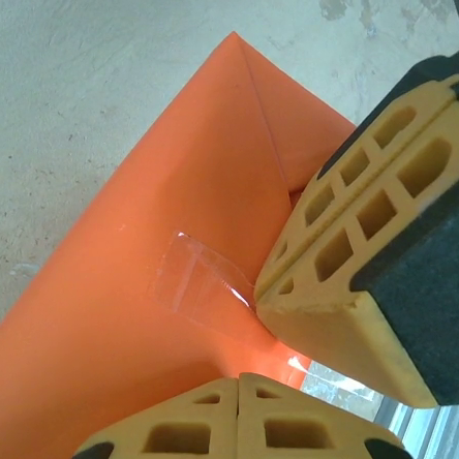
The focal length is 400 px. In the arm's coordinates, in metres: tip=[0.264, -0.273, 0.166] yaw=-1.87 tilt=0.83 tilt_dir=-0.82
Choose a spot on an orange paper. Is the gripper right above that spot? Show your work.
Orange paper: at (128, 320)
Going straight down, the gripper lands at: (107, 363)
Error right in the picture ≈ -0.026 m, ignoring height (the point only appears right of the landing spot because of the viewpoint)
Error up in the picture ≈ 0.015 m
Picture right, in the arm's axes = (cos(yaw), sin(yaw)) = (cos(-1.87), sin(-1.87)) = (-0.295, -0.956)
Picture up, in the arm's axes = (-sin(yaw), cos(yaw)) = (0.956, -0.295)
Move = error right × picture right + error up × picture up = -0.026 × (-0.295, -0.956) + 0.015 × (0.956, -0.295) = (0.022, 0.020) m
New position = tip + move = (0.264, -0.273) + (0.022, 0.020) = (0.286, -0.253) m
Distance to move = √(0.022² + 0.020²) = 0.030 m
Lined up (within 0.02 m)? 0.030 ≥ 0.02, so no
